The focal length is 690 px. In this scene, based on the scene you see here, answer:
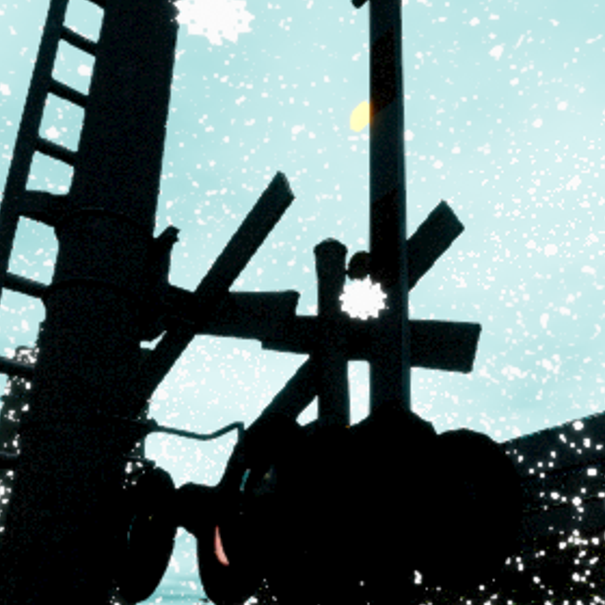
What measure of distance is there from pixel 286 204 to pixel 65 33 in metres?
2.31

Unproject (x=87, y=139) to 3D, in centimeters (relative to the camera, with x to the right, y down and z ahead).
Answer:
(-114, -87, 381)

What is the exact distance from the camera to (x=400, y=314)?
3.63 meters

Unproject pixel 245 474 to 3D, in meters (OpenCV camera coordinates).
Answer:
(-0.25, 0.78, 3.11)

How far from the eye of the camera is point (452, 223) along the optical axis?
371 cm

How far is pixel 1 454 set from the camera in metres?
3.37

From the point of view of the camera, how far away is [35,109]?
423cm

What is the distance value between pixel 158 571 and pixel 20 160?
7.84 ft

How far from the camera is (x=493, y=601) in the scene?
1453 inches

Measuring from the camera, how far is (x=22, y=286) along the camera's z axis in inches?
149

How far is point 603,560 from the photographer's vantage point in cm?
3191

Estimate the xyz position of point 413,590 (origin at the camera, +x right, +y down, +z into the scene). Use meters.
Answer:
(0.51, 1.31, 3.05)

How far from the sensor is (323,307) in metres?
4.12

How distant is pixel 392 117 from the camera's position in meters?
4.25

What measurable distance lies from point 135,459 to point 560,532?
3529 centimetres
